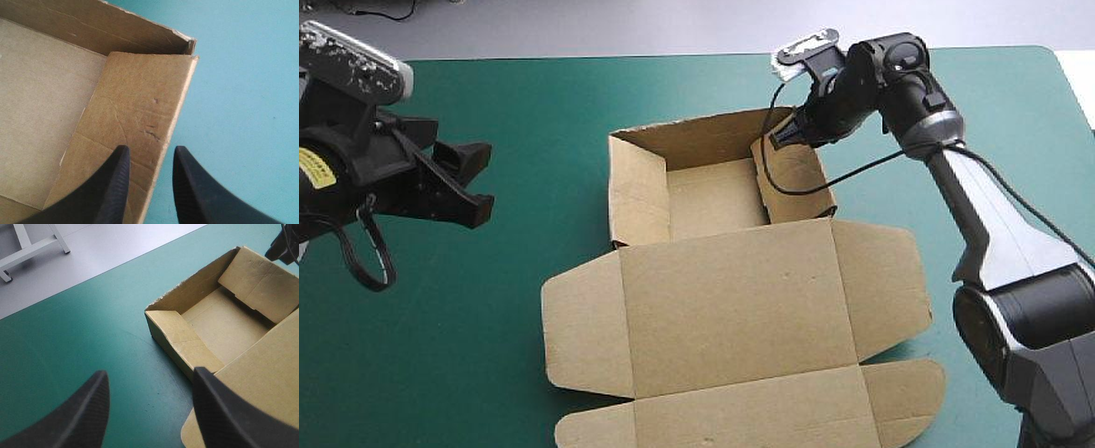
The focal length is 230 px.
Along where the gripper points, the separation between its tips and the lid located at (261, 373) is 22.4 centimetres.
Taken left-right from the claw, the lid located at (261, 373) is located 18.6 centimetres right.
